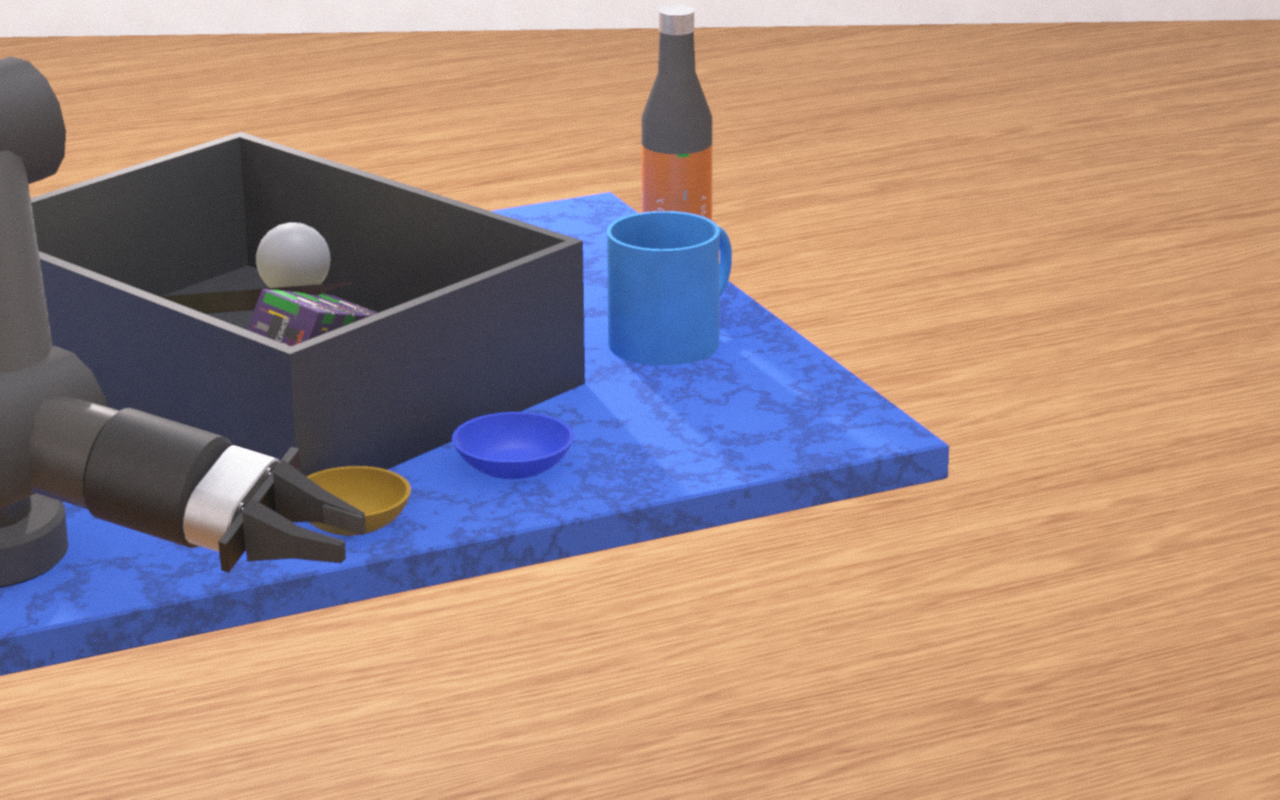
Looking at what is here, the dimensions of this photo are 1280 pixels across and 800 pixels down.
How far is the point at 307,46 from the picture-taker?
529.4 cm

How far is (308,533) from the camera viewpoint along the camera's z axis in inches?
69.43

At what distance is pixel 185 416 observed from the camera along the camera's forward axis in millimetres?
2188

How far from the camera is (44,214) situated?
2.384 meters

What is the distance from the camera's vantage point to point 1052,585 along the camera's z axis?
132.06 inches

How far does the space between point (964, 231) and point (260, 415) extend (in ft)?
7.926

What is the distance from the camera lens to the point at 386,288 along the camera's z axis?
2447 mm

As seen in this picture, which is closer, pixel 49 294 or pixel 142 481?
pixel 142 481

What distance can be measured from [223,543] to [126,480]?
7.7 cm

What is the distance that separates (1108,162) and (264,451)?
9.104 ft

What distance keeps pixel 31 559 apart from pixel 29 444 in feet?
0.766

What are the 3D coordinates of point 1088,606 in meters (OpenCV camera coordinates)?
(0.500, 0.230, 3.307)

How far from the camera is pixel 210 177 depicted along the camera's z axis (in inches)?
98.65

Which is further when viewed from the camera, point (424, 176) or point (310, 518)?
point (424, 176)

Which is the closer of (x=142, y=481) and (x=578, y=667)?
(x=142, y=481)

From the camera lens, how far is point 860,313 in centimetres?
411.1

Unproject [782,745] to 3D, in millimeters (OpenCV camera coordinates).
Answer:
(146, 353, 3032)
